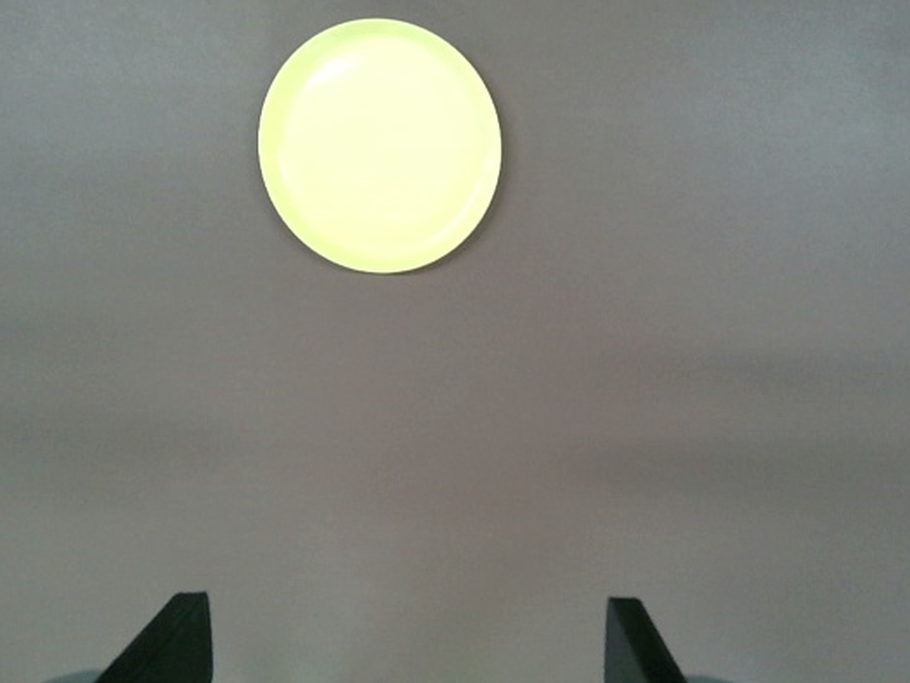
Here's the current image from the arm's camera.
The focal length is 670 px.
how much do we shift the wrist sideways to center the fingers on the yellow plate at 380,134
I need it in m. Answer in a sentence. The sideways correction needed to align the end effector with the yellow plate at 380,134 is 0.05 m to the left.
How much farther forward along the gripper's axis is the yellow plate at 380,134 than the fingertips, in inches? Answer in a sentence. Counting only the direction the gripper points, the yellow plate at 380,134 is ahead of the jaw tips by 15 in.
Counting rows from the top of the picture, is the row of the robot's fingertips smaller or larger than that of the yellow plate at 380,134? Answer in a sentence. The row number is larger for the robot's fingertips.
